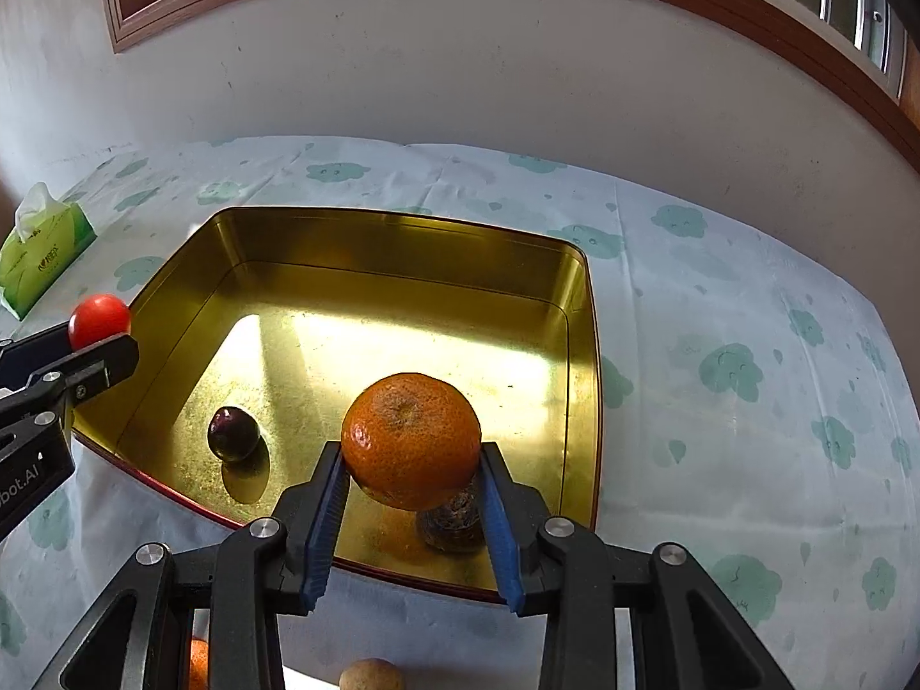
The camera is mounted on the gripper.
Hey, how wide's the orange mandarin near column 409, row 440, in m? 0.04 m
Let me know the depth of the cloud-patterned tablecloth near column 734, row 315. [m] 0.23 m
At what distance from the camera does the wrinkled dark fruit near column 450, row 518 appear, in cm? 14 cm
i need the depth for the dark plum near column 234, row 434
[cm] 17 cm
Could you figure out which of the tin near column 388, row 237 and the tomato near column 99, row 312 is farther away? The tin
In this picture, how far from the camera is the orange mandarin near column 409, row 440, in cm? 10 cm
